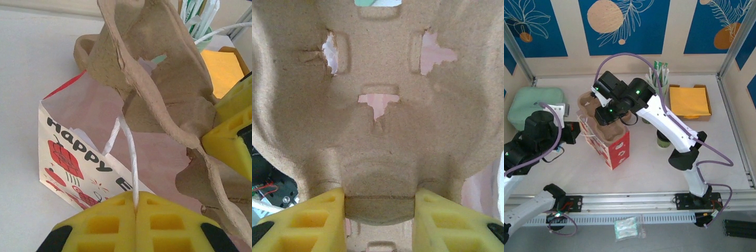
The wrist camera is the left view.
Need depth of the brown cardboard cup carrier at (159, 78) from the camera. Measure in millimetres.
In this image, the depth of the brown cardboard cup carrier at (159, 78) is roughly 177mm.
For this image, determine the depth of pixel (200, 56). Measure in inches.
The estimated depth of pixel (200, 56) from the camera is 6.6in.
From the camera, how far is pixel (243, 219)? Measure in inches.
Pixel (243, 219) lies at roughly 5.3in from the camera.
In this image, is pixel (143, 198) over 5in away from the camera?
no
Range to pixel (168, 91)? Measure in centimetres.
Relative to the camera, pixel (168, 91) sits at a depth of 17.5cm.
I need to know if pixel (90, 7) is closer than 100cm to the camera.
yes
